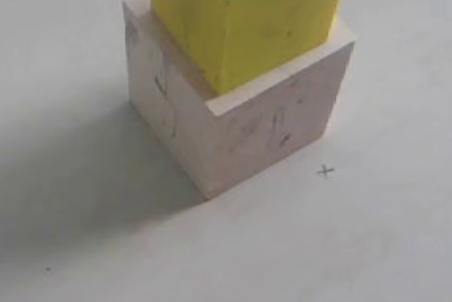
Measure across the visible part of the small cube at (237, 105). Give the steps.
True span: about 10.7 cm
Opposite edges: (130, 91), (328, 117)
Span in the image = sqrt((328 - 130)^2 + (117 - 91)^2) = 200 px
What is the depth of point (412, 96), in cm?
43.6
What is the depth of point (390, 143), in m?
0.422
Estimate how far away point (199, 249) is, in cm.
39.6
